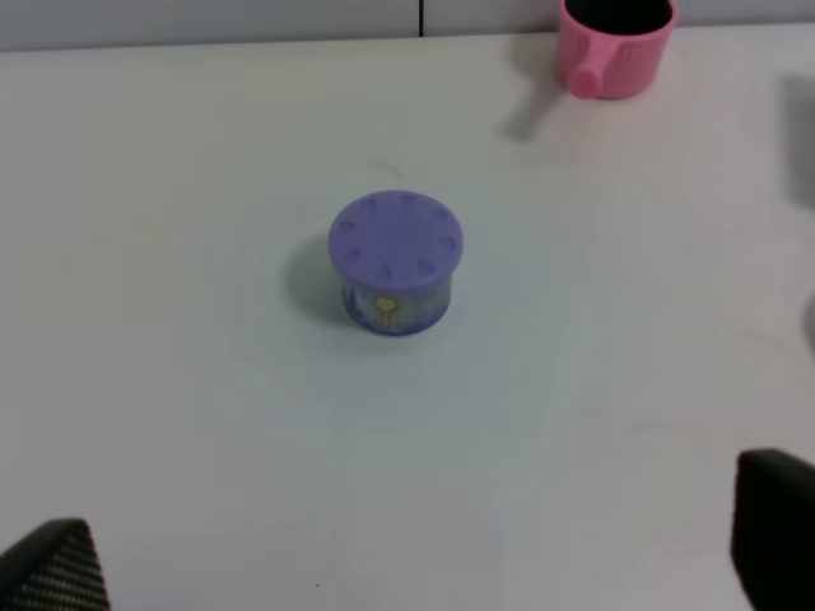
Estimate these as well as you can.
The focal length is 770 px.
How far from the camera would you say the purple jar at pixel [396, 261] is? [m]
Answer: 0.390 meters.
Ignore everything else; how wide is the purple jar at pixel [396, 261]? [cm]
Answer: 6.4 centimeters.
